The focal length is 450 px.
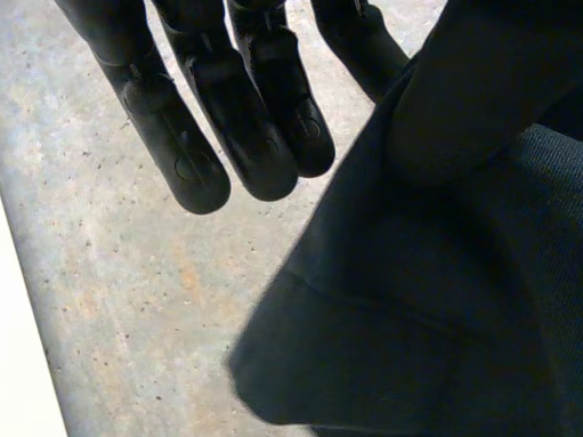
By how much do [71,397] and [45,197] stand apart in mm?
295

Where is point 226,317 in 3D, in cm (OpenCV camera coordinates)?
(-8.4, 12.9, 59.6)

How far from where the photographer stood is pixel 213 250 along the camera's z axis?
623 millimetres

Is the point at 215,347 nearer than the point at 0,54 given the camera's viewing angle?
Yes

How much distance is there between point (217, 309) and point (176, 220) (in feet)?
0.464

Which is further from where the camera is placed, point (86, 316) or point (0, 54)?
point (0, 54)

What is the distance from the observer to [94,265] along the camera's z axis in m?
0.657

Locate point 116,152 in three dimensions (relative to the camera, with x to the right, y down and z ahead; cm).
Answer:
(-26.5, -10.2, 69.7)

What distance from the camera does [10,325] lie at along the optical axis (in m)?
0.627

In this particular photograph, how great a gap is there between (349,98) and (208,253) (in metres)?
0.298

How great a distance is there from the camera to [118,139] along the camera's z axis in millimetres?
703

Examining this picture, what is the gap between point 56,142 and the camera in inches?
28.61

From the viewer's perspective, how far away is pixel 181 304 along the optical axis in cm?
61.4

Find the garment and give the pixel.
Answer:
[503, 305]

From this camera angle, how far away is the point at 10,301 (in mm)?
644

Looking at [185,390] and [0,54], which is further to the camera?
[0,54]

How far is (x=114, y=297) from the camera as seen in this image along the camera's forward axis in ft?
2.095
